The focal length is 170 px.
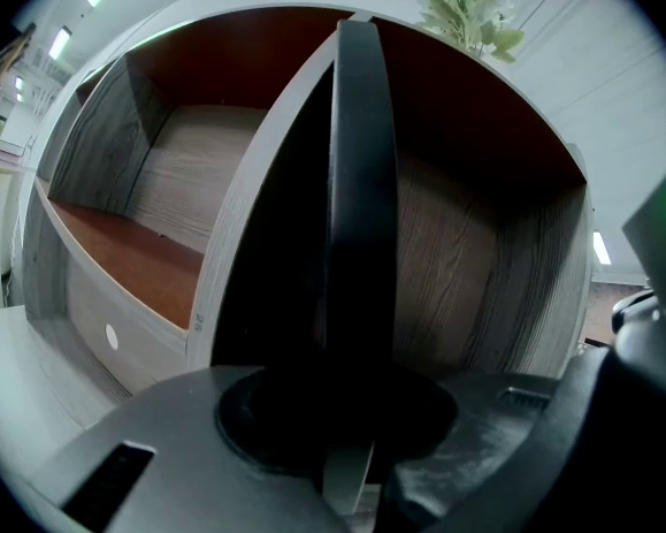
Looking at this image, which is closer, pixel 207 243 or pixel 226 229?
pixel 226 229

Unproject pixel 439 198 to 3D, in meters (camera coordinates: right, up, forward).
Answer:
(0.132, 0.083, 0.185)

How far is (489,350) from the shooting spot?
0.16 meters

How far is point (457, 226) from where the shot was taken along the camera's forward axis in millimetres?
187

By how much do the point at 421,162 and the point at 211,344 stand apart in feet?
0.84

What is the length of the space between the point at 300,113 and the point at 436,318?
23.1cm

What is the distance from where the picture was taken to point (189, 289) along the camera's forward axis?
8.3 cm

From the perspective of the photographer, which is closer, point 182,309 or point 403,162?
point 182,309

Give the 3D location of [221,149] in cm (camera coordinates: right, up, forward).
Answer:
(-14.6, 15.1, 17.7)

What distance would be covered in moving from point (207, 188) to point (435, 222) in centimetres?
28.2

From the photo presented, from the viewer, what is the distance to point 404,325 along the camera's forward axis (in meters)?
0.19

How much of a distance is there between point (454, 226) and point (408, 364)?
182mm

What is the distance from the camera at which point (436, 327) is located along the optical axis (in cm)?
19.0

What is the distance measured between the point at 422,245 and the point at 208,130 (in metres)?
0.32

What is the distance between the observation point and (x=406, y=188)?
0.18m

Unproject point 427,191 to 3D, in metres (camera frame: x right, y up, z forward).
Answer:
(0.114, 0.090, 0.183)

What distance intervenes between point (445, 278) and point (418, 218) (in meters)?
0.08

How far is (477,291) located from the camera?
19.1cm

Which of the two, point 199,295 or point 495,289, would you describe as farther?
point 495,289

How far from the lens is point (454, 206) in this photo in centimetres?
18.6

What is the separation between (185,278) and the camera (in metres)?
0.10
